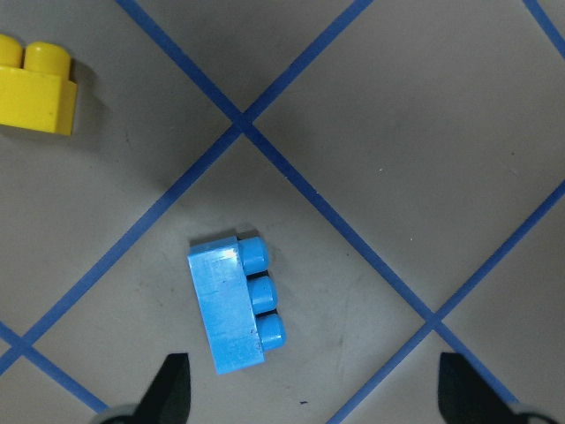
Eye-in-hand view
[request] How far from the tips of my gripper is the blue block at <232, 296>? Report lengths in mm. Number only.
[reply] 145
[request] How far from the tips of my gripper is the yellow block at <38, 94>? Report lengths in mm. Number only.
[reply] 237
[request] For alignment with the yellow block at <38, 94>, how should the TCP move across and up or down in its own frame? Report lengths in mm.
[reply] left by 170, up by 121
